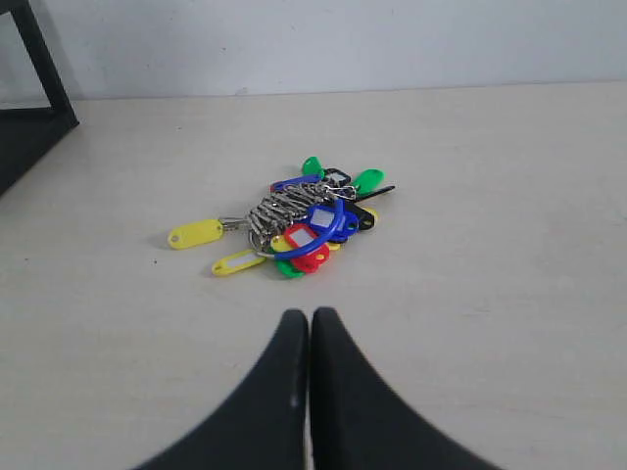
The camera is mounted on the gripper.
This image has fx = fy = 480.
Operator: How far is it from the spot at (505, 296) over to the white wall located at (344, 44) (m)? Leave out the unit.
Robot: 0.403
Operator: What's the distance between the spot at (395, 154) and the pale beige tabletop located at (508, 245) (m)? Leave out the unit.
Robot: 0.171
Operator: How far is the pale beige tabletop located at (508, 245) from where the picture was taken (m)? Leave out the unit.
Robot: 0.385
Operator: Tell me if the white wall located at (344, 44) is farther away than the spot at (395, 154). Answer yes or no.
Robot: yes
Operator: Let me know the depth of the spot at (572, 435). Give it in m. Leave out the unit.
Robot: 0.262
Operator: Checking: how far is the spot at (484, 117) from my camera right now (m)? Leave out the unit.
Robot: 0.560
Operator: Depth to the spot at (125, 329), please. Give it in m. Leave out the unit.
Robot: 0.353
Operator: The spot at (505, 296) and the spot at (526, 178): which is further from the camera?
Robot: spot at (526, 178)
